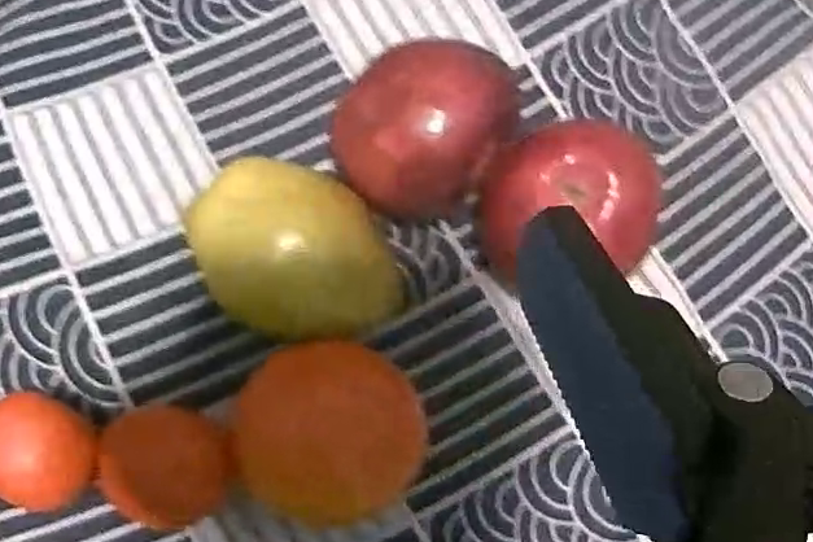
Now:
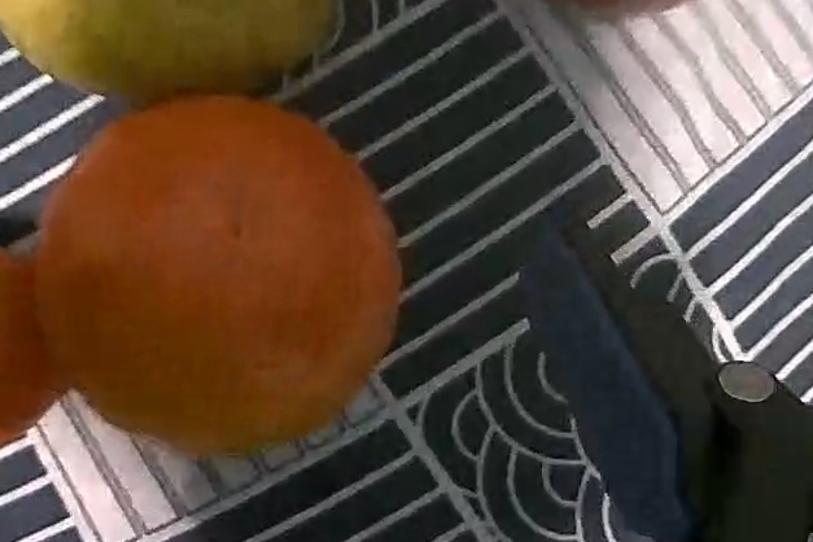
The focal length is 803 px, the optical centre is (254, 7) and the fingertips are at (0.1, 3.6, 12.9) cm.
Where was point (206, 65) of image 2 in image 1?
[336, 326]
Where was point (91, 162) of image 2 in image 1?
[264, 374]
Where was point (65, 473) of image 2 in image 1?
out of view
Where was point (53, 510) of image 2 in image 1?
out of view
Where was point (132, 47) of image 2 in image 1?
[298, 315]
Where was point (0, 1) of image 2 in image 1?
[218, 283]
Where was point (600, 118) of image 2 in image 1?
[541, 364]
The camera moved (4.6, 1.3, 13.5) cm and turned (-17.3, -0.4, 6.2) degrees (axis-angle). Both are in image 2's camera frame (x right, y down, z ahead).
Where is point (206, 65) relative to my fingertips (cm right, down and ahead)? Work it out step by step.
Match in image 1: (336, 326)
Lens distortion: noticeable, but triangulation still works here
Corrected for the turn = (336, 326) rotated by (17.3, 0.4, -6.2) degrees = (355, 59)
Shift in x = 355 - 206 = 149 px
Pixels from centre = 355 - 254 = 101 px
Depth = (focal length * move right - pixels from centre * move ahead) / shift = (803 * 4.6 - 101 * 13.5) / 149 = (3693.8 - 1363.5) / 149 = 2330.3 / 149 = 15.6 cm
Right of the camera = (x - centre x) * depth / focal length = (206 - 254) * 15.6 / 803 = -0.9 cm
Down from the camera = (y - centre y) * depth / focal length = (65 - 7) * 15.6 / 803 = 1.1 cm
Offset = (right, down, depth) - fingertips = (-0.9, 1.1, 15.6) - (0.1, 3.6, 12.9) = (-1.0, -2.5, 2.7) cm
Between the fingers? no
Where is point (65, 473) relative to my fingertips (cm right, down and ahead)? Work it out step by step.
Match in image 1: out of view, so can't triangulate
Depth: about 15.5 cm
Right of the camera: about -4.2 cm
Down from the camera: about 10.5 cm
Offset = (right, down, depth) - fingertips = (-4.2, 10.5, 15.5) - (0.1, 3.6, 12.9) = (-4.3, 6.9, 2.6) cm
Between the fingers? no
